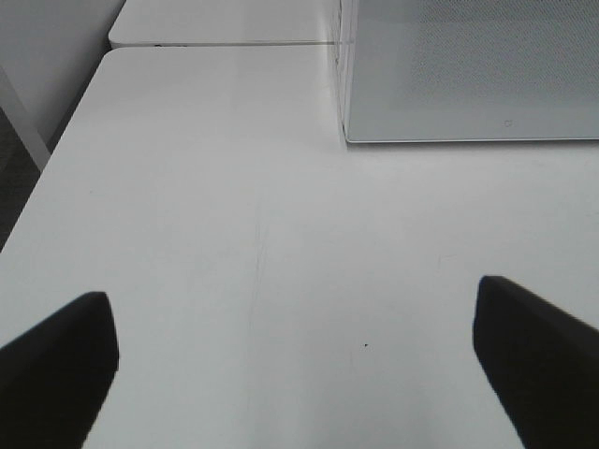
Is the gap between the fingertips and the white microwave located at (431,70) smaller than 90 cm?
yes
